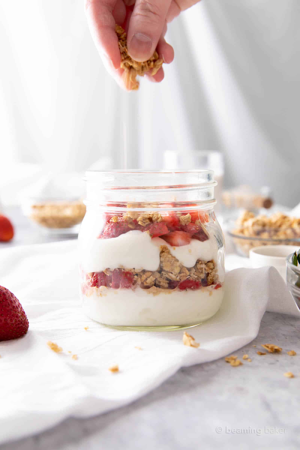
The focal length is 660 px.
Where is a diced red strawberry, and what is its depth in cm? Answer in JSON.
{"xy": [114, 229], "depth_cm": 41.2}
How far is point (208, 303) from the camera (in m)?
0.419
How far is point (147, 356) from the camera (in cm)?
38.1
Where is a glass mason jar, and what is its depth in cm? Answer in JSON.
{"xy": [151, 249], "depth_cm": 40.0}
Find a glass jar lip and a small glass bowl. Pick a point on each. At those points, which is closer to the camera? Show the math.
Glass jar lip: pixel (151, 178), depth ≈ 42.9 cm
Small glass bowl: pixel (55, 214), depth ≈ 73.6 cm
Compare the depths: 42.9 < 73.6
Closer: glass jar lip
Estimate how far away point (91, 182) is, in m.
0.437
